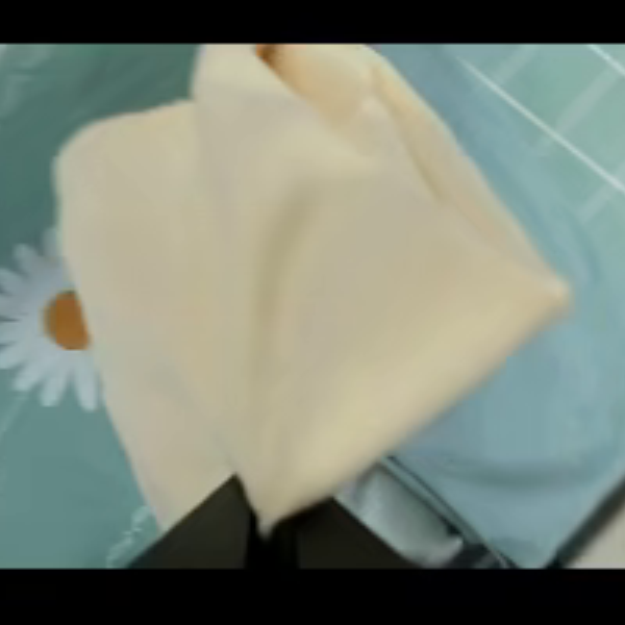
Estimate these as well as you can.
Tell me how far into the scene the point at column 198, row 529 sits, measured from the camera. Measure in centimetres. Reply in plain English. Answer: The point at column 198, row 529 sits 14.5 cm from the camera.
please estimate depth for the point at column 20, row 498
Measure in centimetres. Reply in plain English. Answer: From where the picture was taken, the point at column 20, row 498 is about 49.1 cm away.
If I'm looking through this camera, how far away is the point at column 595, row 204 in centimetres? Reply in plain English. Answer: Seen from the camera, the point at column 595, row 204 lies at a depth of 48.7 cm.
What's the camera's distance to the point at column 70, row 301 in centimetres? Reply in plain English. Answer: In camera coordinates, the point at column 70, row 301 has a depth of 47.7 cm.
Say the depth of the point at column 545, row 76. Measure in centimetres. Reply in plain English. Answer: The point at column 545, row 76 is at a depth of 47.4 cm.
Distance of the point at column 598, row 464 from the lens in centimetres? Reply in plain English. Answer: Looking through the camera, the point at column 598, row 464 is about 49.2 cm away.
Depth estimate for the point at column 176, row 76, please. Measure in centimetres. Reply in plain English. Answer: In this image, the depth of the point at column 176, row 76 is roughly 46.2 cm.
